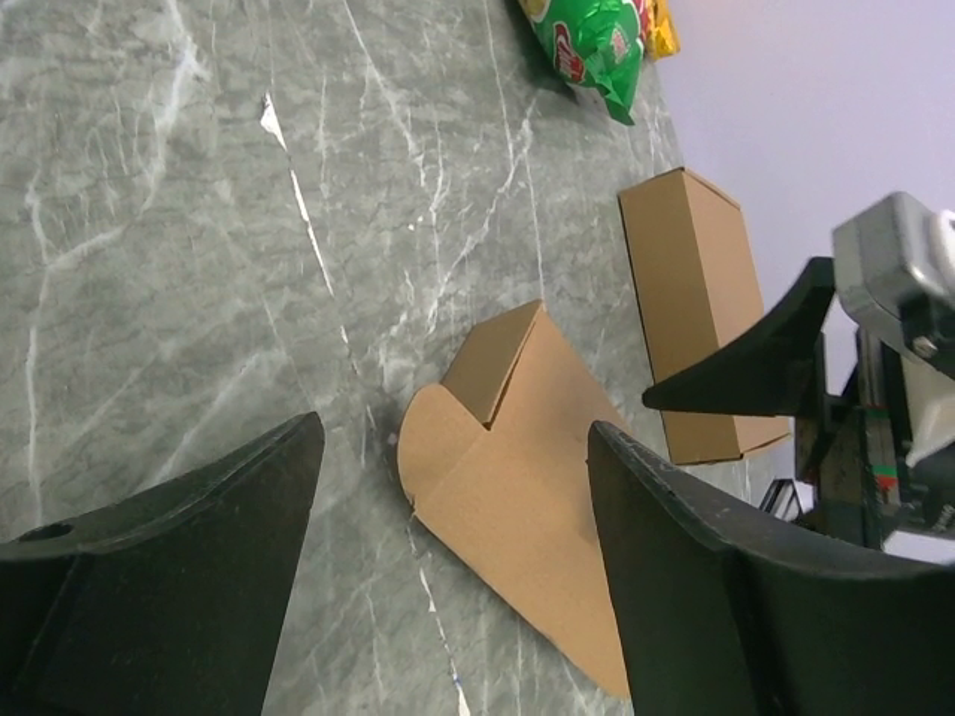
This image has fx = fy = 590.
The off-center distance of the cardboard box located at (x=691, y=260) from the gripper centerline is 190 mm right.
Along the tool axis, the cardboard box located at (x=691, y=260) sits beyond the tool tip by 313 mm.
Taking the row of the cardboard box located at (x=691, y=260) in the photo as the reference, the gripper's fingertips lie below it.
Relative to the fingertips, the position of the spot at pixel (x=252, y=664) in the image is lower.
